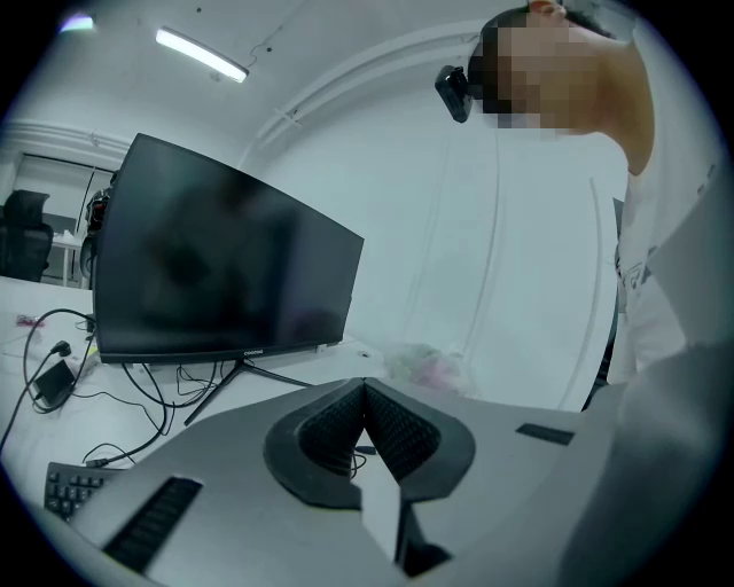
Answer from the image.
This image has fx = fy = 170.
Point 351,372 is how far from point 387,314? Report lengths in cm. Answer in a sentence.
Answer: That's roughly 40.1cm.
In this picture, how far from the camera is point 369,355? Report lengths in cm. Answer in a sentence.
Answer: The depth is 79.5cm.
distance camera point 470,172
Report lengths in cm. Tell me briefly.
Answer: Close to 71.5cm.
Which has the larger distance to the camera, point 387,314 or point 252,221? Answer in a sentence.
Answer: The farther one is point 387,314.
